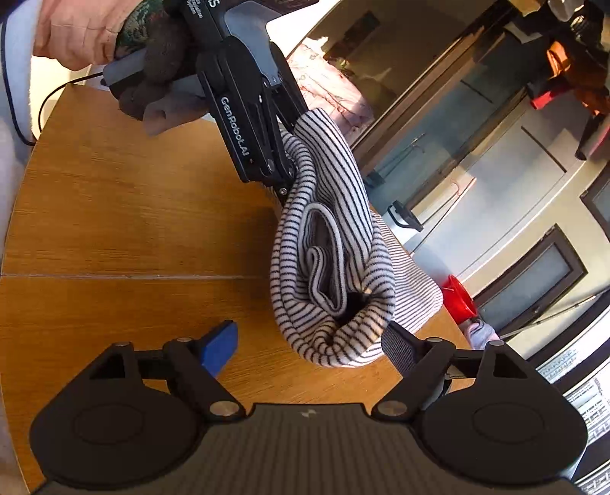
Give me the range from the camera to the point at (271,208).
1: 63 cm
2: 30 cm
2

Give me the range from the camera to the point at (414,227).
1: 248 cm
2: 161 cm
2

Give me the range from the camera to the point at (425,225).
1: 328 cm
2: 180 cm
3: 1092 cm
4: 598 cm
2

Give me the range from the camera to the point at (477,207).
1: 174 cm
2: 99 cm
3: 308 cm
1

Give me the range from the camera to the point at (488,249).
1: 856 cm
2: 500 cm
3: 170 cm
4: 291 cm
3

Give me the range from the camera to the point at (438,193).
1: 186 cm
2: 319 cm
1

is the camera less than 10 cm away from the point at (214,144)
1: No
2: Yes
1

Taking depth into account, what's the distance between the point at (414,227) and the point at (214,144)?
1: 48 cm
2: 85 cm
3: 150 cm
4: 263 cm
3

